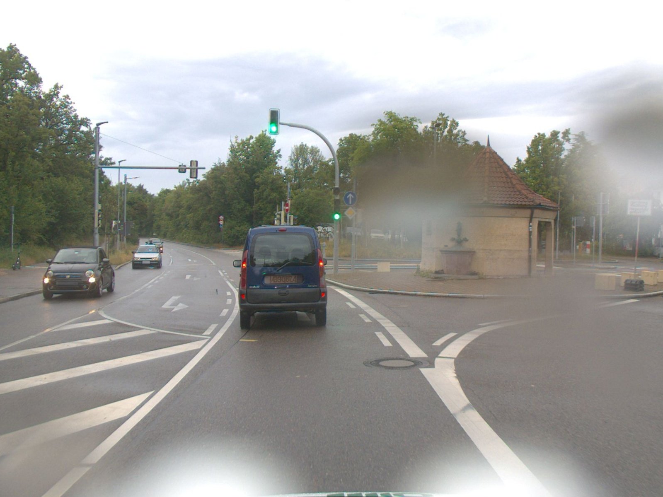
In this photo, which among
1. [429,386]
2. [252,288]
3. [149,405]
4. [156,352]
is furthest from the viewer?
[252,288]

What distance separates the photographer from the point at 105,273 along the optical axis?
20.8 m

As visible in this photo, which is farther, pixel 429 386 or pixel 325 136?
pixel 325 136

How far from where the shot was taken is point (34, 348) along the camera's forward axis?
10.5 meters

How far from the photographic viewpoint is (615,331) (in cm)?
1239

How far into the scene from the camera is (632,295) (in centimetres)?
1968

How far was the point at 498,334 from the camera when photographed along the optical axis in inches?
452

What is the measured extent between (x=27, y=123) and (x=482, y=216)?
51.2 meters

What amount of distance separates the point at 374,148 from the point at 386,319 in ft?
147

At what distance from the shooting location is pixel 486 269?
24.2 meters

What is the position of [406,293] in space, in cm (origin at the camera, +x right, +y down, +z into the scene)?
(224, 127, 1995)

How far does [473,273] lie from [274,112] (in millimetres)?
10783

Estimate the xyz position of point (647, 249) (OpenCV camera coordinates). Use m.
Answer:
(33.97, 0.06, 71.11)

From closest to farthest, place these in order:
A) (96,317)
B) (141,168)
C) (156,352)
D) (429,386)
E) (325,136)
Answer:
(429,386), (156,352), (96,317), (325,136), (141,168)

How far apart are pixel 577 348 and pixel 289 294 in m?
4.69

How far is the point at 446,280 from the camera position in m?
23.3

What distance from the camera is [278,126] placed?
28.6m

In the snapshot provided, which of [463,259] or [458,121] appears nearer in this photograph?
[463,259]

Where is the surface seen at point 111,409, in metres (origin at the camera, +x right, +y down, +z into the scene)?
(-2.09, 1.46, 6.40)

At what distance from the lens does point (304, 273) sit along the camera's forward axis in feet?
37.8

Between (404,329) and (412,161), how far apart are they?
1808 inches

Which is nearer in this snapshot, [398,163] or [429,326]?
[429,326]

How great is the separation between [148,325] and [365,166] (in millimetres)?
45842
